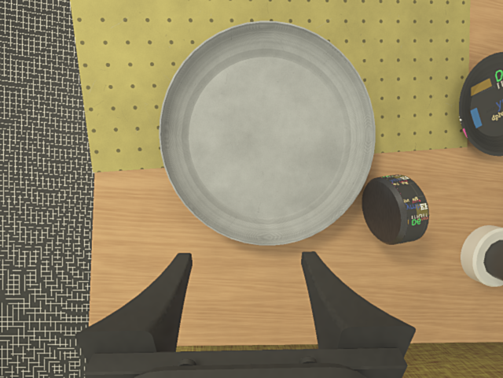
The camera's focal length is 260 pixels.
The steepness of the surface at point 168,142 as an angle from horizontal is 42°.
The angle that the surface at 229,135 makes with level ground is 0°.
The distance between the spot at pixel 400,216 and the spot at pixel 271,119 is 188 millimetres.
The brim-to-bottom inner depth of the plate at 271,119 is 23 millimetres.
